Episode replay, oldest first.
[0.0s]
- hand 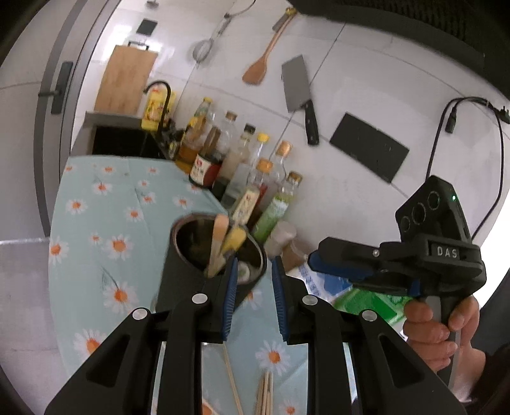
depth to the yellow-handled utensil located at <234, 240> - 23.6 centimeters
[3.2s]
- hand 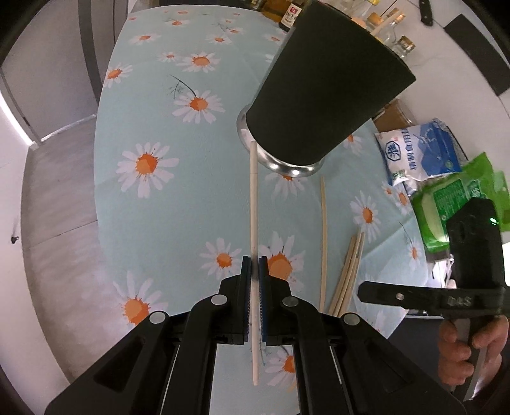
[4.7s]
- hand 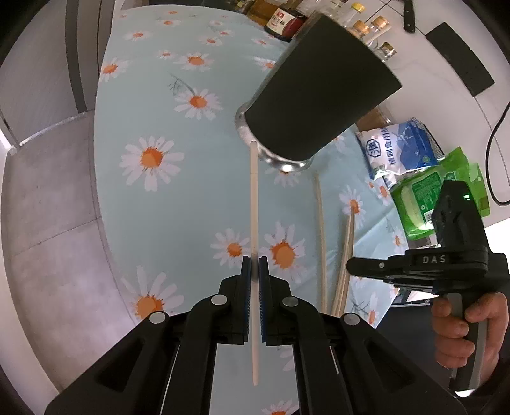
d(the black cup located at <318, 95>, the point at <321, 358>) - 17.5 centimeters
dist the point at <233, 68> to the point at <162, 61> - 11.9 centimeters
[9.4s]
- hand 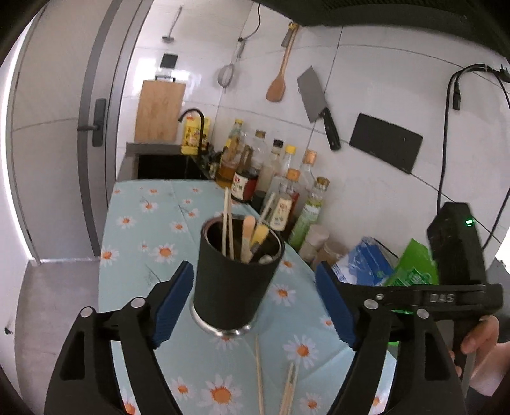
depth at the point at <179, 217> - 52.2 centimeters
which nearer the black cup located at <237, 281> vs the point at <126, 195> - the black cup located at <237, 281>
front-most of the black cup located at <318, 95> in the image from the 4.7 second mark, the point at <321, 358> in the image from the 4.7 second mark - the point at <321, 358> in the image from the 4.7 second mark
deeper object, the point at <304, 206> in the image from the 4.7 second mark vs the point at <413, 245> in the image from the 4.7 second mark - the point at <413, 245> in the image from the 4.7 second mark
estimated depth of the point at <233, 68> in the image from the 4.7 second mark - 26.1 centimeters
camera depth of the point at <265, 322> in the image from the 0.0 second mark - 32.2 centimeters
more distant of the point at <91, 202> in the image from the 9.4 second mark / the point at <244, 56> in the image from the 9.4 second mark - the point at <91, 202> in the image from the 9.4 second mark
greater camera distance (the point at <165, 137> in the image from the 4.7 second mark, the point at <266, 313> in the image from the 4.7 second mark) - the point at <165, 137> in the image from the 4.7 second mark
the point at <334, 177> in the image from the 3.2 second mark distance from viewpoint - 24.0 centimeters
